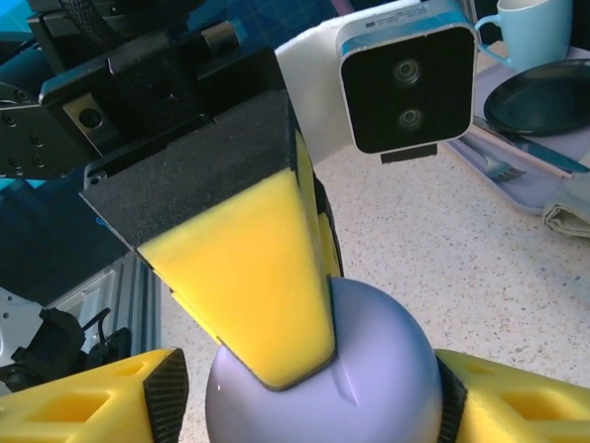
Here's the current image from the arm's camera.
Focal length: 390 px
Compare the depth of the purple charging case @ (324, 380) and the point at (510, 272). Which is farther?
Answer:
The point at (510, 272).
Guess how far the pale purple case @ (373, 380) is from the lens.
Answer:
71 millimeters.
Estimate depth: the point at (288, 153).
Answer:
83 millimeters.
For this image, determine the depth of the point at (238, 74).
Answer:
114 millimeters.
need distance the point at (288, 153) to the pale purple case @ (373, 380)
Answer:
48 millimeters.
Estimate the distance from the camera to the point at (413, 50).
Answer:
115 millimeters.
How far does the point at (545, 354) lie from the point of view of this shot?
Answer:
302 millimeters.
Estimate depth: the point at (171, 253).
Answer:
74 millimeters.
